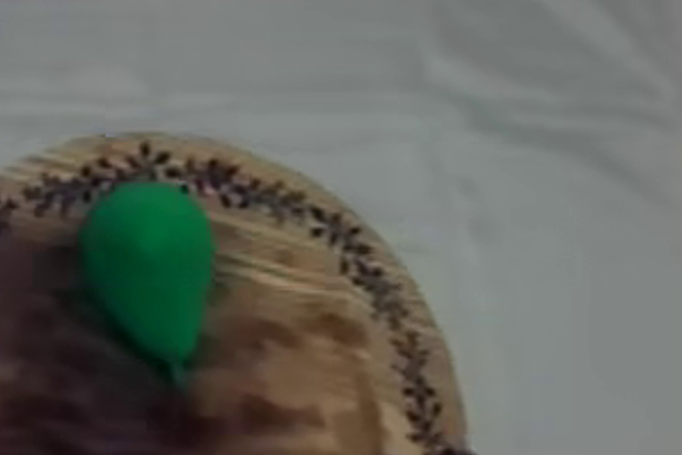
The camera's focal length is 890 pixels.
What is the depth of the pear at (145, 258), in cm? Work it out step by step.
Actual span ≈ 7.5 cm
Edge pixels: (139, 348), (151, 181)
Apparent span = √((151 - 139)² + (348 - 181)²) = 167 px
Depth = focal length × actual span / apparent span = 890 × 7.5 / 167 = 40.0 cm
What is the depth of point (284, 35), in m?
0.48
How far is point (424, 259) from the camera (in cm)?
49.0
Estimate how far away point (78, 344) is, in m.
0.39
